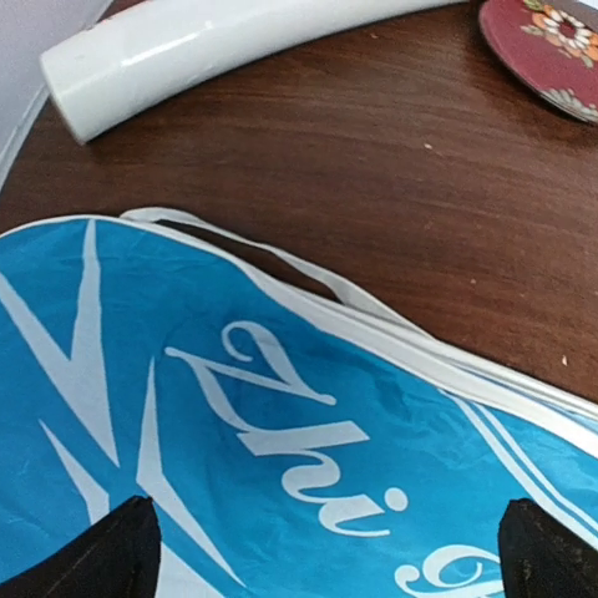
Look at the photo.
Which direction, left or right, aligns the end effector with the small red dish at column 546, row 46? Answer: right
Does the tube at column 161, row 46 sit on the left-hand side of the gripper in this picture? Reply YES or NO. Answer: YES.
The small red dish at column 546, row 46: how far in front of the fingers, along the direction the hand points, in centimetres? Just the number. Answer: 29
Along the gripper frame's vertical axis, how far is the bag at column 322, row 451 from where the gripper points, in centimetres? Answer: down: 4
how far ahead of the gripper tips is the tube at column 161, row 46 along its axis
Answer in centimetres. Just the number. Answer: 18
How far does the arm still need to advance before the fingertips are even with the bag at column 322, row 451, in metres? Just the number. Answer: 0.07
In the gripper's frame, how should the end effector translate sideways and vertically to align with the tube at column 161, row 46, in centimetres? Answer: left: 10; up: 15
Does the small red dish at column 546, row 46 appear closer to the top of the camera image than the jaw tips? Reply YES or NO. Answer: YES.
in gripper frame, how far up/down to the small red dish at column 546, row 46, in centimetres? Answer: up: 18
